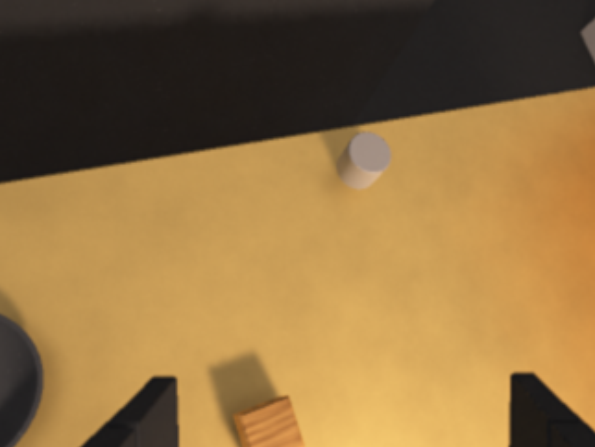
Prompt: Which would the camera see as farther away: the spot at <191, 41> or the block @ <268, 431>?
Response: I think the spot at <191, 41>.

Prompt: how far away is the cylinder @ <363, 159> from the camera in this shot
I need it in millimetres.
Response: Maybe 400 millimetres.

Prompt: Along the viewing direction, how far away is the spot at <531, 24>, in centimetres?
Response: Looks like 184.2 centimetres.

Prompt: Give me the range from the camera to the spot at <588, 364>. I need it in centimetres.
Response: It's about 42.5 centimetres away.

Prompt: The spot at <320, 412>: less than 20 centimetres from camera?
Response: No.

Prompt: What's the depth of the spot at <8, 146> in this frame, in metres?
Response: I'd say 0.917 metres.

